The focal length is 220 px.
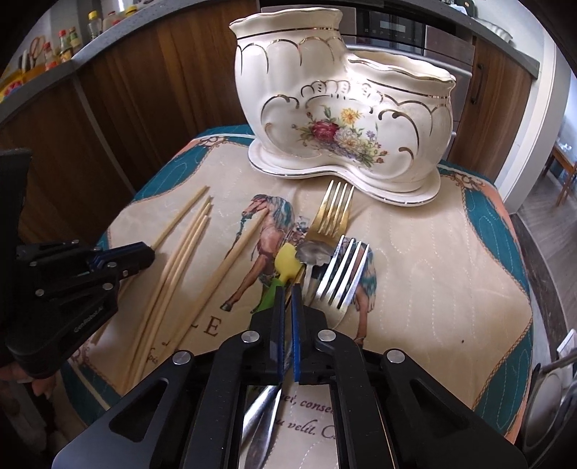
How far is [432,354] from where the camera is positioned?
4.00 inches

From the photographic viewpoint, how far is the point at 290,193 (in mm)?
192

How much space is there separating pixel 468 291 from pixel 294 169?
17.1 cm

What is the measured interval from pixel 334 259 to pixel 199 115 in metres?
0.477

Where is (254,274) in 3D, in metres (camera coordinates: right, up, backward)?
(-0.024, -0.025, -0.150)

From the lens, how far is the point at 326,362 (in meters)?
0.070

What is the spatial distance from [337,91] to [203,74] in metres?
0.410

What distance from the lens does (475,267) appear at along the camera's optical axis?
0.424 feet

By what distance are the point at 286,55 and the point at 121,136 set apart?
558 mm

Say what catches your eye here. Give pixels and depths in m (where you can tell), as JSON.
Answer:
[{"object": "chair", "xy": [563, 195]}, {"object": "gold fork", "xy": [330, 213], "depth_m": 0.173}, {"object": "yellow-green plastic utensil", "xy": [285, 265], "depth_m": 0.148}, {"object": "silver fork", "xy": [343, 274], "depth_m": 0.144}, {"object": "white floral ceramic holder", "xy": [343, 119], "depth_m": 0.128}]

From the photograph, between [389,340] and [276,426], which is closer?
[276,426]

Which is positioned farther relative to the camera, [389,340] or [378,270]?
[378,270]

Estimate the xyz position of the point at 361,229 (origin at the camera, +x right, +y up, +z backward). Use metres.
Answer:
(0.056, 0.006, -0.164)

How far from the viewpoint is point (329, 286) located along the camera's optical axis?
140mm

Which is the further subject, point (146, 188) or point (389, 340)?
point (146, 188)

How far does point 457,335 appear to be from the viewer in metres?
0.104

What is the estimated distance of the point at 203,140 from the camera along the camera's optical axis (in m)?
0.271

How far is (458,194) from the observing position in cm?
17.4
